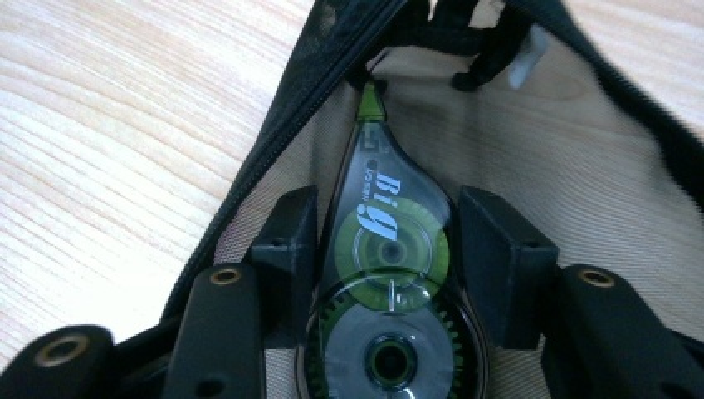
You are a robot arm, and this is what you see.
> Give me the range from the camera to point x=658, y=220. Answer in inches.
Somewhere near 5.5 in.
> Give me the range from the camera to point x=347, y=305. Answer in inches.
Somewhere near 3.1 in.
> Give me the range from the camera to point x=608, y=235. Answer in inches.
Somewhere near 5.5 in.
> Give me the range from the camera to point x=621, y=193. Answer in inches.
Somewhere near 5.6 in.
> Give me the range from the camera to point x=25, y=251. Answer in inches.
Somewhere near 6.0 in.
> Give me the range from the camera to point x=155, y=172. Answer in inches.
Somewhere near 6.2 in.
